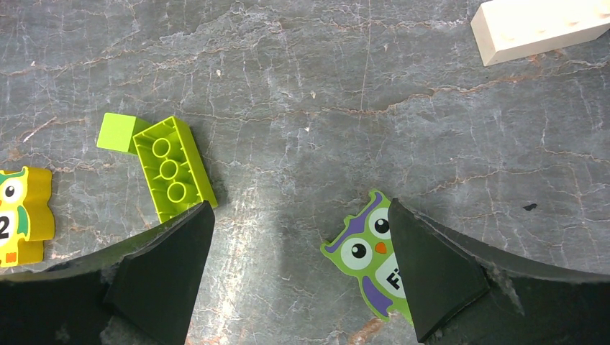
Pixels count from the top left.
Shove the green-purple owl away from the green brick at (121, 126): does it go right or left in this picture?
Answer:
right
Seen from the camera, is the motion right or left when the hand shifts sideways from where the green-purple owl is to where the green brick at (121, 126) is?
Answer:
left
